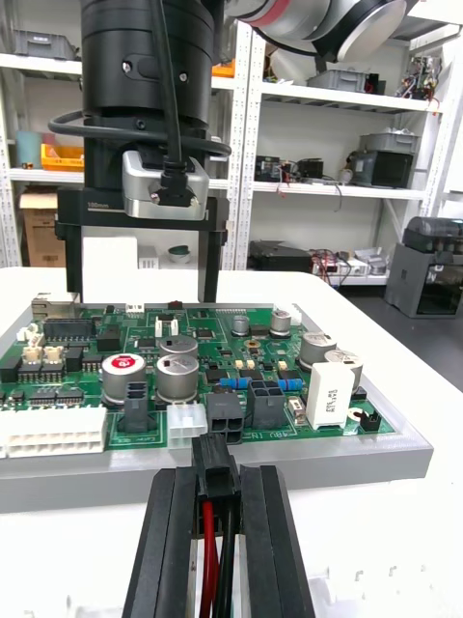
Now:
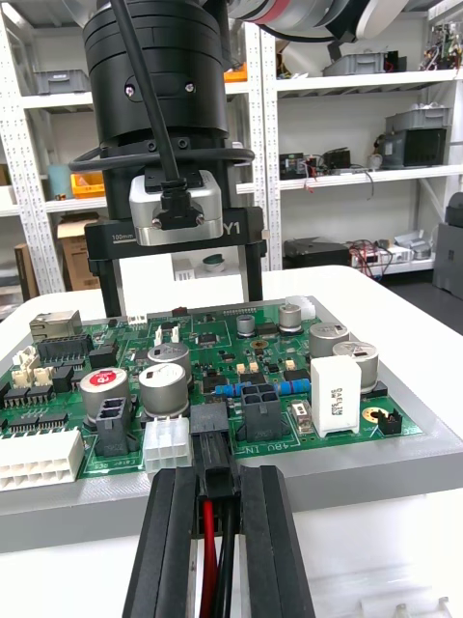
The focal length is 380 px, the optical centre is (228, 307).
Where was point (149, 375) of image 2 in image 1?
[166, 363]
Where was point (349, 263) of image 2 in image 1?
[311, 270]
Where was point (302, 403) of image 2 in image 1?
[297, 399]
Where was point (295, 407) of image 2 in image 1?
[292, 402]
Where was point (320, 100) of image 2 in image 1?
[301, 109]
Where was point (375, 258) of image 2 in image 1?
[335, 268]
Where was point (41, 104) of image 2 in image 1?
[17, 65]
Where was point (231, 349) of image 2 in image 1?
[227, 345]
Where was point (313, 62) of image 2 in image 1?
[300, 70]
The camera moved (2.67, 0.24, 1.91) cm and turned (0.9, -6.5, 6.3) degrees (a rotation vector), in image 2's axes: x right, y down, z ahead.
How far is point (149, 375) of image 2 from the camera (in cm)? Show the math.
In image 1: (166, 363)
Lens distortion: small
With the camera's turn undone = (166, 363) rotated by (-0.9, 6.5, -6.3) degrees = (216, 373)
Shift in x = 216 − 149 = 67 px
Pixels from centre = 216 − 228 = -12 px
Depth = (focal length × move right − pixels from centre × move ahead) / shift = (380 × 2.67 − (-12) × 1.91) / 67 = (1014.6 − (-22.92)) / 67 = 1037.52 / 67 = 15.5 cm
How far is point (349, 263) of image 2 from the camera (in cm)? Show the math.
In image 1: (311, 270)
Lens distortion: small
With the camera's turn undone = (311, 270) rotated by (-0.9, 6.5, -6.3) degrees = (353, 263)
Shift in x = 353 − 349 = 4 px, too small to triangulate
Depth ≈ 267.0 cm
